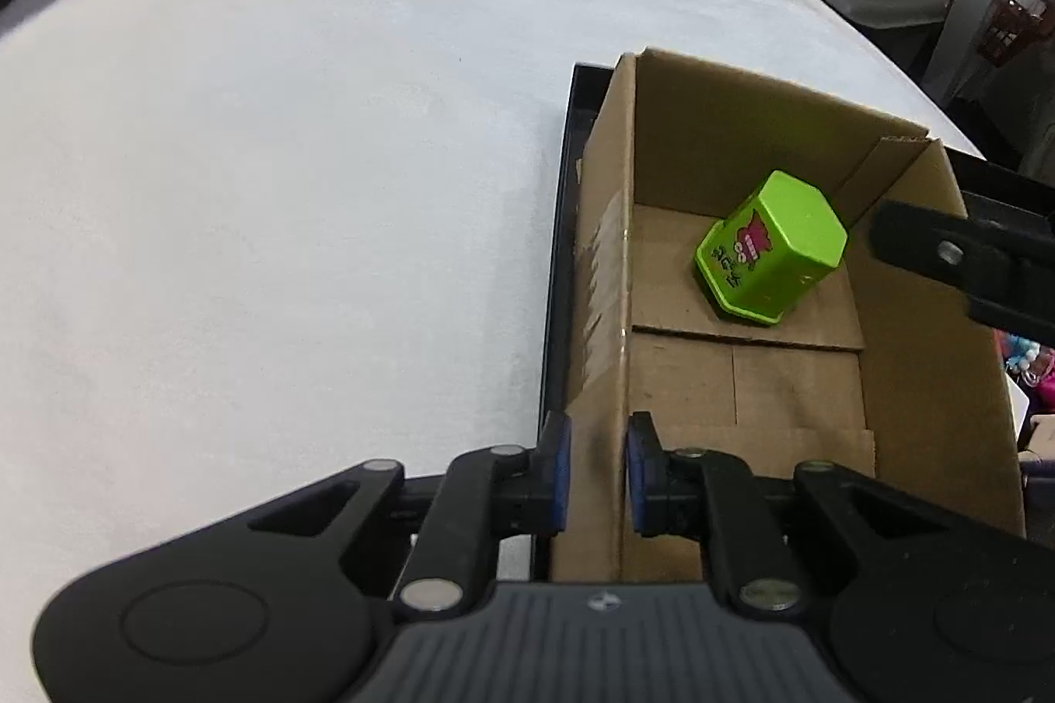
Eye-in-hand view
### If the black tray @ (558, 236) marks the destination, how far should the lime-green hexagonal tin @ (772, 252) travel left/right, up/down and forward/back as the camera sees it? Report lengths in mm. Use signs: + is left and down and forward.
(+92, -8, +29)

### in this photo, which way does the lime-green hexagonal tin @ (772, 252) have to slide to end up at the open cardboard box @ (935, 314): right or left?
right

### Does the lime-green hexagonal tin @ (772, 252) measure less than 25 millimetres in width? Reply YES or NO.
NO

